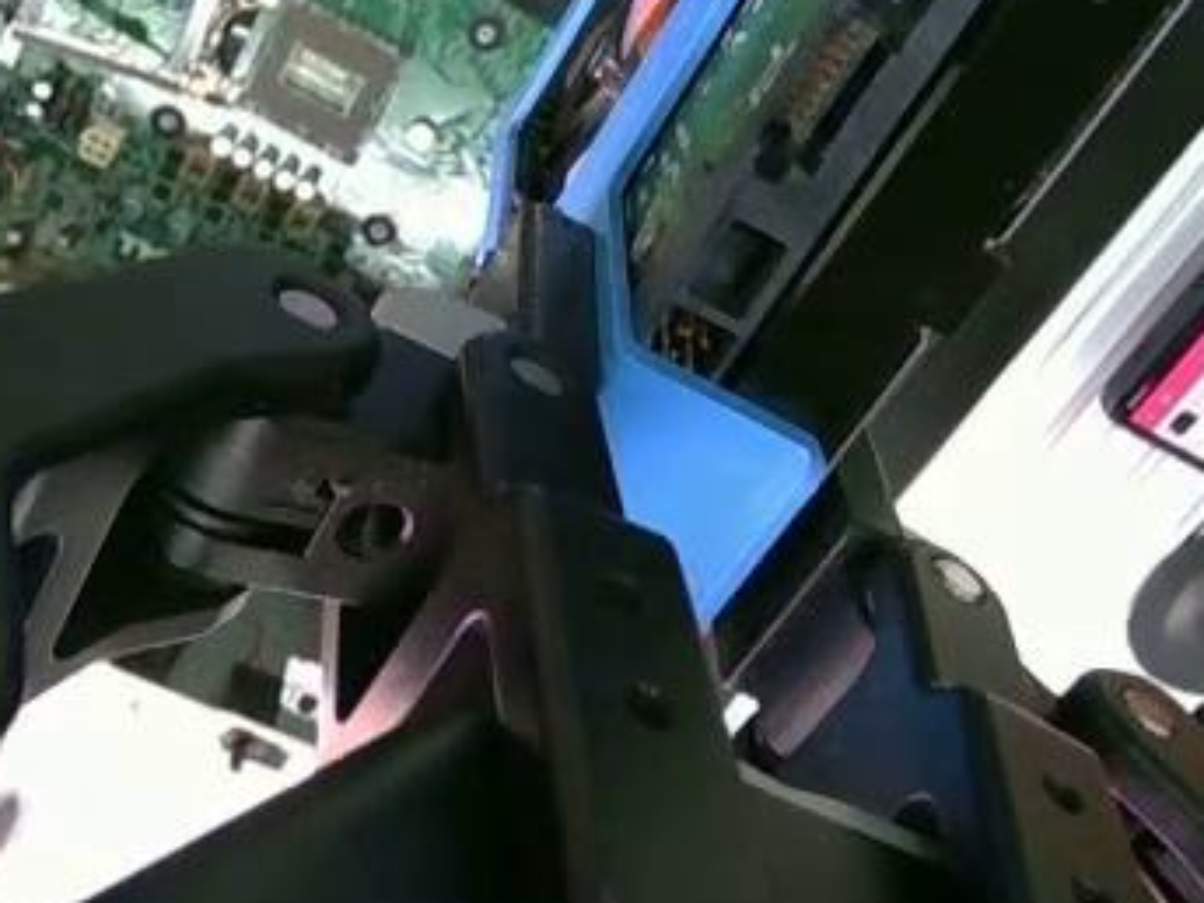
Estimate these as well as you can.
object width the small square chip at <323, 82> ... 3.9 cm
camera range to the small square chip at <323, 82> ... 43.2 cm
